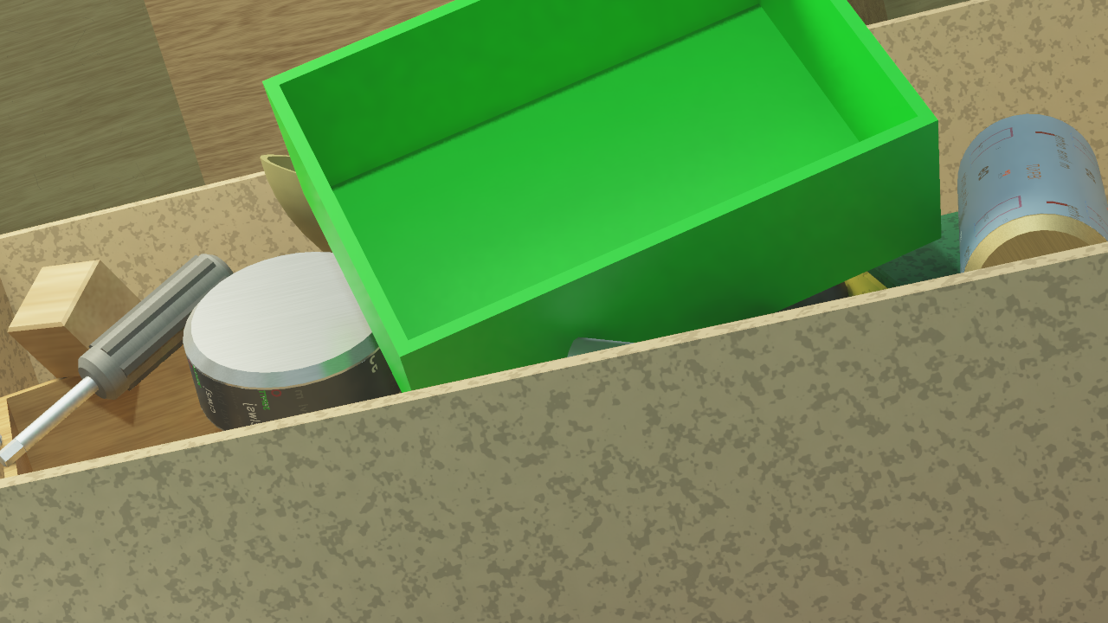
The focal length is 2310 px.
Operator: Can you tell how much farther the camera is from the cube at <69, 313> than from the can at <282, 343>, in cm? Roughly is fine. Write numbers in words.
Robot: Fifteen centimetres
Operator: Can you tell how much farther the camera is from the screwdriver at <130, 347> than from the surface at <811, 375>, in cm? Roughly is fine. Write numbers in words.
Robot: Twenty-seven centimetres
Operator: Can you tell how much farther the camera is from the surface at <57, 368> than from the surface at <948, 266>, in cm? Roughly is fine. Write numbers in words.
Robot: Seventeen centimetres
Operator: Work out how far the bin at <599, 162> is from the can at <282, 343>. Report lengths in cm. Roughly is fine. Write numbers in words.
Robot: Fourteen centimetres
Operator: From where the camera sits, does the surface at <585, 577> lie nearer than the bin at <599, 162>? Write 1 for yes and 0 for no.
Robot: 1
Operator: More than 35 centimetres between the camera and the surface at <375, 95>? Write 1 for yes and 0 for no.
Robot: 1
